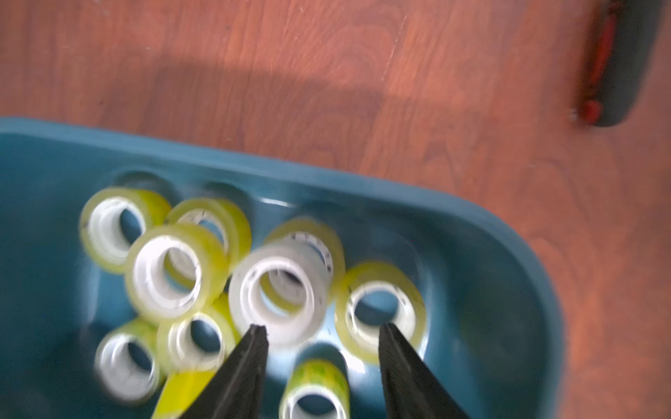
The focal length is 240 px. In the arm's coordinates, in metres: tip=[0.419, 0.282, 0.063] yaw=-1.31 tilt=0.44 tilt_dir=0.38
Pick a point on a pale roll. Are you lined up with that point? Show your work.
Pale roll: at (280, 294)
Spot straight below the gripper: (331, 308)
Gap right in the picture ≈ -0.027 m
Gap up in the picture ≈ 0.006 m
Picture right, in the arm's axes = (cos(yaw), sin(yaw)) = (cos(-1.31), sin(-1.31)) = (0.258, -0.966)
Picture up, in the arm's axes = (-sin(yaw), cos(yaw)) = (0.966, 0.258)
Move = gap right * picture right + gap up * picture up = -0.027 * (0.258, -0.966) + 0.006 * (0.966, 0.258) = (-0.001, 0.028) m
New position = tip + move = (0.419, 0.282) + (-0.001, 0.028) = (0.418, 0.310) m
Distance to move = sqrt((-0.001)^2 + 0.028^2) = 0.028 m
Lined up (within 0.02 m)? 0.028 >= 0.02, so no
